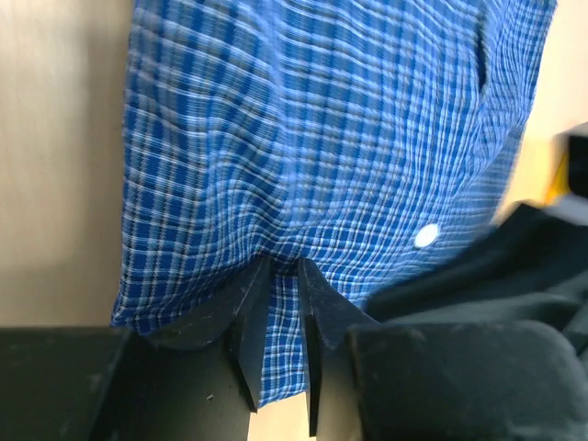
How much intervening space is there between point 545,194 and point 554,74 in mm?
154

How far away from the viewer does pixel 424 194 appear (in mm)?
173

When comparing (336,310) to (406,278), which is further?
(406,278)

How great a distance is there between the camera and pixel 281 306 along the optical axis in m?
0.147

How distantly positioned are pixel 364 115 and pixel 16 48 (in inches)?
4.10

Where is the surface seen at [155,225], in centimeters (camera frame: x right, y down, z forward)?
(-4.0, 0.0, 10.1)

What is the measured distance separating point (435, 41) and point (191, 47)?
11.2 cm

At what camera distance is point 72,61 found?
0.293 feet

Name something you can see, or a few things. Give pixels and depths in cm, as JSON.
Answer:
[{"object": "white button", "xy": [426, 236], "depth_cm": 18.8}, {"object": "shirt", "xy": [322, 138], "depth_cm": 13.0}]

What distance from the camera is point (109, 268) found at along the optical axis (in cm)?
11.1

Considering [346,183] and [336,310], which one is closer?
[336,310]

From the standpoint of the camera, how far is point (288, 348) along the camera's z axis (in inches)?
6.01

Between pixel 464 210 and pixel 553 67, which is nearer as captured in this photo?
pixel 464 210

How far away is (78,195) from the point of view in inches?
3.90

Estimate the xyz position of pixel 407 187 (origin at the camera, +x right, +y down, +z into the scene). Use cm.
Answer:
(5.0, -1.7, 16.3)

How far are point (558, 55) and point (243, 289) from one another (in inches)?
15.65

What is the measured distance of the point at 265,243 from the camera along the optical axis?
0.134 metres

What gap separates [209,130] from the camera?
0.333 ft
